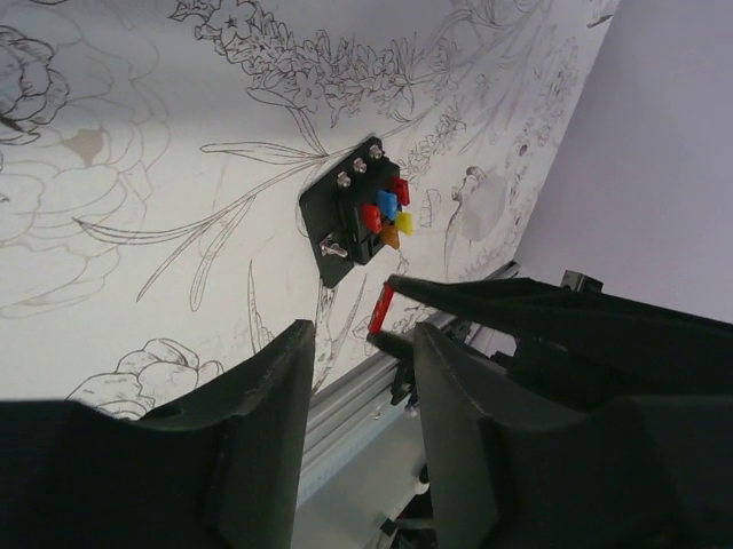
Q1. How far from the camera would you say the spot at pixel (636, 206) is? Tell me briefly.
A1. Roughly 659 millimeters from the viewpoint.

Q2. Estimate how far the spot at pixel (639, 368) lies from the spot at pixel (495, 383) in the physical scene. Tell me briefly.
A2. Around 82 millimeters, point to point.

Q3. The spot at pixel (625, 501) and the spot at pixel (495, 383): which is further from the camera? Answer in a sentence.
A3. It would be the spot at pixel (495, 383).

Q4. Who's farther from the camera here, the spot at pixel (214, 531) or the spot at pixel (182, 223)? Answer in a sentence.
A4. The farther one is the spot at pixel (182, 223).

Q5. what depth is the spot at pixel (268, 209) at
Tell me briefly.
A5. 237 millimeters or so.

